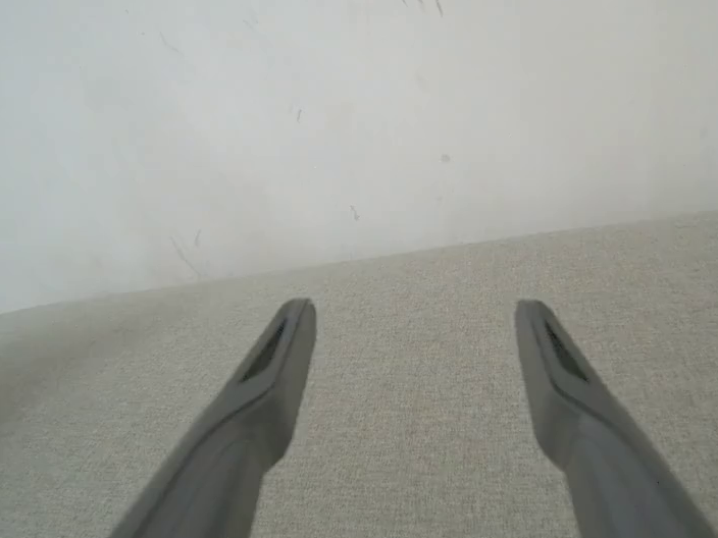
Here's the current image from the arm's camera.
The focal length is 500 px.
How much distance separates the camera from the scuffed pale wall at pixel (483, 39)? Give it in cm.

47.7 centimetres

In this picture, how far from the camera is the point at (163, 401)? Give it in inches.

13.4 inches

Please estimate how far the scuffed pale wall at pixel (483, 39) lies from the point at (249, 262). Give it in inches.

16.3 inches

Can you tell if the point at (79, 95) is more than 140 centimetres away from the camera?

No

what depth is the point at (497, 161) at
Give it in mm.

539 millimetres

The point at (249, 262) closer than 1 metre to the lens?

Yes

